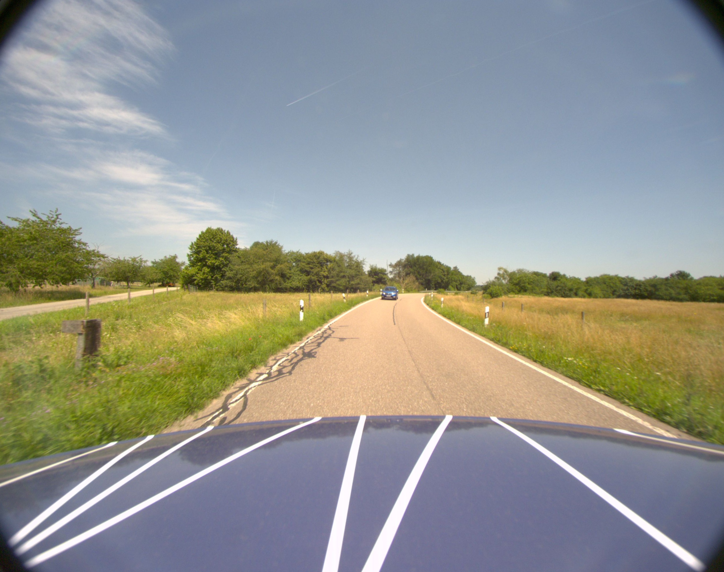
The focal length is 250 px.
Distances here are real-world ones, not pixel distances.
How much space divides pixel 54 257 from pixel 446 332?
32429 millimetres

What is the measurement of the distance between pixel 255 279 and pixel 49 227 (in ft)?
92.3

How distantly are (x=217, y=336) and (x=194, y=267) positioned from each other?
1845 inches

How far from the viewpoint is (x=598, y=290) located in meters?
78.9

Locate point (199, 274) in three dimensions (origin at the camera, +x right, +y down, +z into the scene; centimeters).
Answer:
(-2912, -255, 4510)

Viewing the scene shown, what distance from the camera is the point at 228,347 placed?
20.7 feet

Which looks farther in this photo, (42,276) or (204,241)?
(204,241)

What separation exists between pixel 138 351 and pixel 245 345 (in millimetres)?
2330

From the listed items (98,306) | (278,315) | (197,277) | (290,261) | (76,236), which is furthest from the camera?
(290,261)

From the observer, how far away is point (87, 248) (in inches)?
982

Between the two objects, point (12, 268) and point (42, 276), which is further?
point (42, 276)

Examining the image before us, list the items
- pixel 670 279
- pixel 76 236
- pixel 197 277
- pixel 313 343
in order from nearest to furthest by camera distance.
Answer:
pixel 313 343 < pixel 76 236 < pixel 197 277 < pixel 670 279

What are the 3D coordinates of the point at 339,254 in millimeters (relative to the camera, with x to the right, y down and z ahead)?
(-5798, -8390, 62548)

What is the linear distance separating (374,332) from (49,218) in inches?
1279

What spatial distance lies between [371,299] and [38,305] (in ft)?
87.1

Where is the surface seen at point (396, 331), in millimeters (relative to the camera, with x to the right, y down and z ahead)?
(1197, 1549, 9287)

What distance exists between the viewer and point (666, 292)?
73761mm

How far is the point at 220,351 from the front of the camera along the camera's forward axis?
6.10m

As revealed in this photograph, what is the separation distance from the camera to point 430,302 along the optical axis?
78.8ft

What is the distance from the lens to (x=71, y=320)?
40.4 ft

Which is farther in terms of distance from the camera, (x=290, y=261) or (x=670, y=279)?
(x=670, y=279)

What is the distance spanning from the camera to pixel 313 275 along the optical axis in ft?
175

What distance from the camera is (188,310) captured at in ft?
61.3
